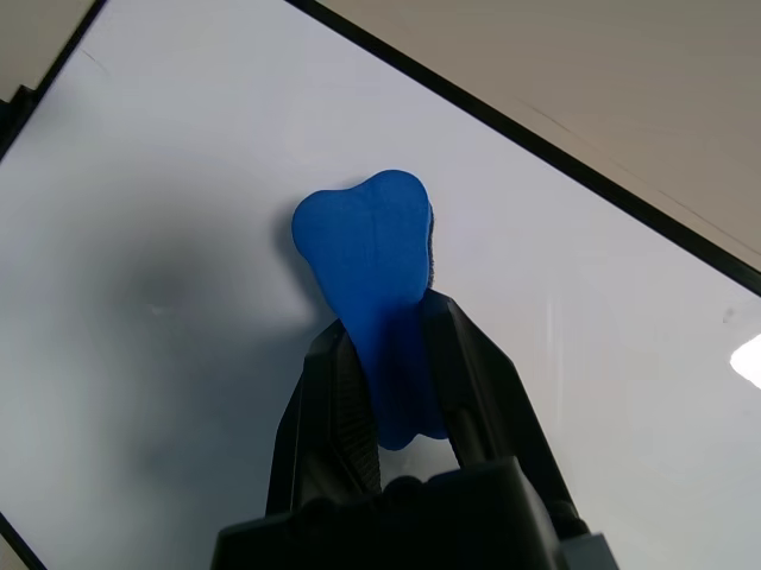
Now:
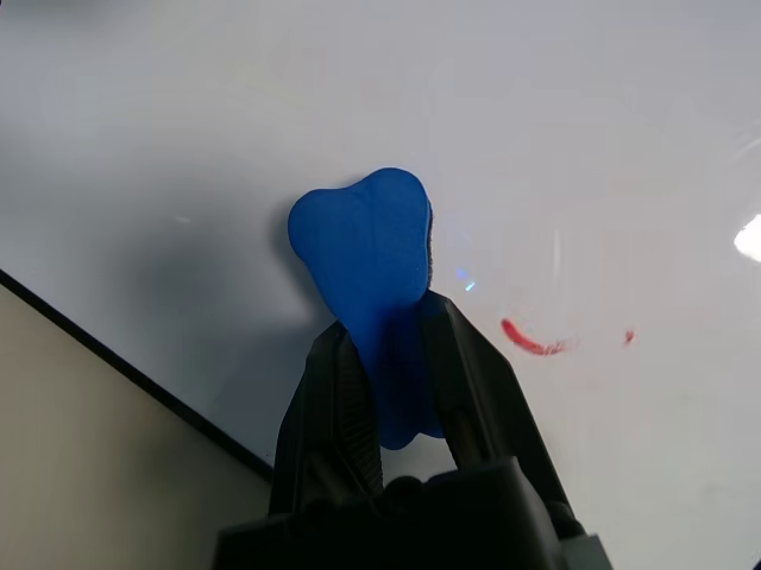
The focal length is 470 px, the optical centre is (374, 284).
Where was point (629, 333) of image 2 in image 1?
hidden
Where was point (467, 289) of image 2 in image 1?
hidden
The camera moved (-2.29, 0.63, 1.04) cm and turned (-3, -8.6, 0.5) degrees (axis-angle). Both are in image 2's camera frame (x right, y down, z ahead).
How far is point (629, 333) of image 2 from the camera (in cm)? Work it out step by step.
Match in image 1: hidden, so can't triangulate
Depth by eye ≈ 14.7 cm
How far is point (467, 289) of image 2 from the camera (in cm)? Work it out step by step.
Match in image 1: hidden, so can't triangulate
Depth by eye ≈ 15.3 cm
